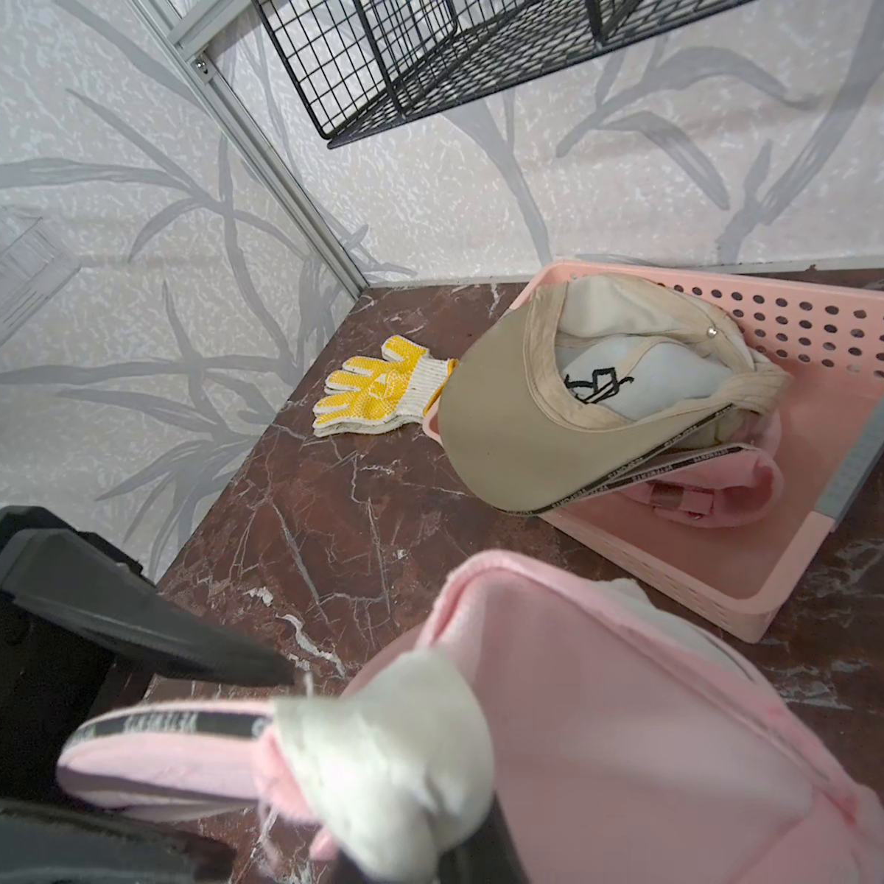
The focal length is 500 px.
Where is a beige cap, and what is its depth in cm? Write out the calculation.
Position in the image: (534, 446)
Endpoints: (442, 441), (735, 323)
Span in the image = √((735 − 442)² + (441 − 323)²) = 316 px
Real span ≈ 23.6 cm
Distance = focal length × real span / span in the image = 500 × 23.6 / 316 = 37.3 cm
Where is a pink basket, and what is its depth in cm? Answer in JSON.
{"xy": [853, 342], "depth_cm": 33.2}
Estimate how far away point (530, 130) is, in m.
0.514
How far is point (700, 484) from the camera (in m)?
0.348
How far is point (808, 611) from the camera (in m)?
0.305
